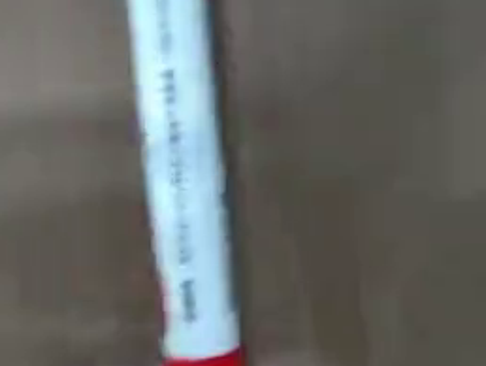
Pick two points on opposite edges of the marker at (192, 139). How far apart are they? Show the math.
Actual span ~ 1.5 cm
Edges: (144, 145), (219, 137)
Span in pixels = sqrt((219 - 144)**2 + (145 - 137)**2) = 75 px
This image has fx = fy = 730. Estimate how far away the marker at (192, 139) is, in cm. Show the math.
Depth = focal length * actual span / span in pixels = 730 * 1.5 / 75 = 14.6 cm
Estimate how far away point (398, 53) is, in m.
0.14
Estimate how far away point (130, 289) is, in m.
0.15
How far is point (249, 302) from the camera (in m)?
0.15
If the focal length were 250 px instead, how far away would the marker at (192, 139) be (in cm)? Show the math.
Depth = focal length * actual span / span in pixels = 250 * 1.5 / 75 = 5.0 cm
